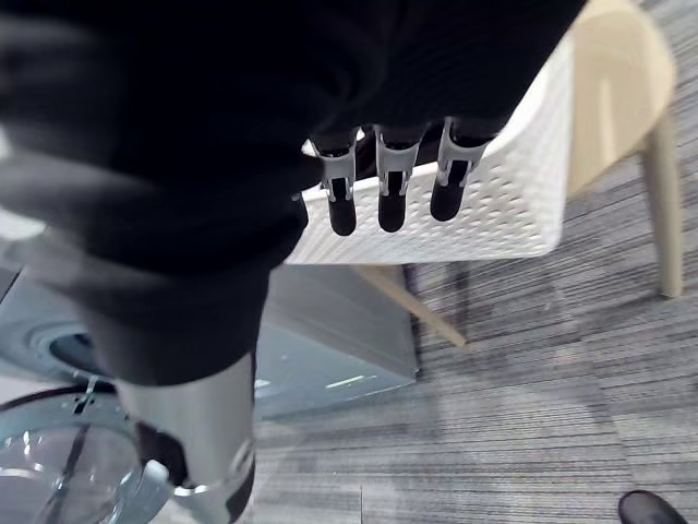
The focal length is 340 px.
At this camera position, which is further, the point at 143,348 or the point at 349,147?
the point at 349,147

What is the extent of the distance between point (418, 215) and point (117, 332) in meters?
0.204

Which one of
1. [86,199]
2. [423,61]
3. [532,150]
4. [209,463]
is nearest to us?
[86,199]

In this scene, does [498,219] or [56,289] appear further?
[498,219]

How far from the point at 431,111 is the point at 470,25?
26 millimetres

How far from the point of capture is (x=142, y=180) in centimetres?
6.1

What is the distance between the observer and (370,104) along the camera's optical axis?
0.307 feet

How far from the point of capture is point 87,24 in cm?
4.4

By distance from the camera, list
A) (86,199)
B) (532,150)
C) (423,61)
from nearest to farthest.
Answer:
(86,199)
(423,61)
(532,150)

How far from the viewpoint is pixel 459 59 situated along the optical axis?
0.082 m

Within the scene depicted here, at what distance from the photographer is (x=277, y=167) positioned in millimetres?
69

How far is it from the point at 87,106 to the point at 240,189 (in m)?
0.027

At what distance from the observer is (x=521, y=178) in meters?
0.202

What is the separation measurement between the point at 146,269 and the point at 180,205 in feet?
0.065

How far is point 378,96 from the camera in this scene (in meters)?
0.091

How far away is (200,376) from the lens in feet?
0.338

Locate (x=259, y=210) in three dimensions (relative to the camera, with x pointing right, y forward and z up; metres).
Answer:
(-0.016, 0.075, 0.015)

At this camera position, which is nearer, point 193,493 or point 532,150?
point 193,493

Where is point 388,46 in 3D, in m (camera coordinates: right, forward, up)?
(0.012, 0.074, 0.049)

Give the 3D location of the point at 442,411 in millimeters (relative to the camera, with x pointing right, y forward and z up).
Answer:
(373, 1175, -450)

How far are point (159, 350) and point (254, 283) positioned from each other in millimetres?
32

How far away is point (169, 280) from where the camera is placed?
0.078 meters

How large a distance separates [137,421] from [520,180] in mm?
223
